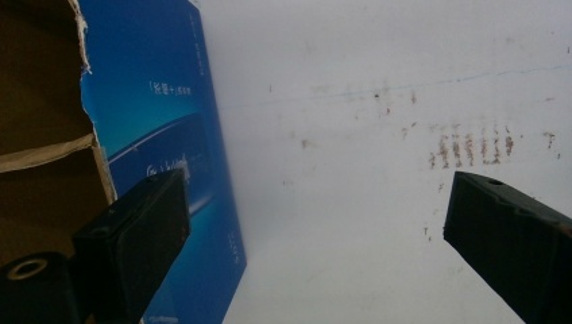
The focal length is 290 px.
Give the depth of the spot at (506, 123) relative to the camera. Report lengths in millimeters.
253mm
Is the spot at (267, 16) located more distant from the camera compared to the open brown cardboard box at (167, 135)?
yes
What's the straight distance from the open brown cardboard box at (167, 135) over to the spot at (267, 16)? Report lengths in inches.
5.7in
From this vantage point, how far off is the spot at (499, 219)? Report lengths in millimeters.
72mm
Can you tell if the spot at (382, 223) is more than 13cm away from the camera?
yes
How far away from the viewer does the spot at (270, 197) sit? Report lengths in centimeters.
28.7cm
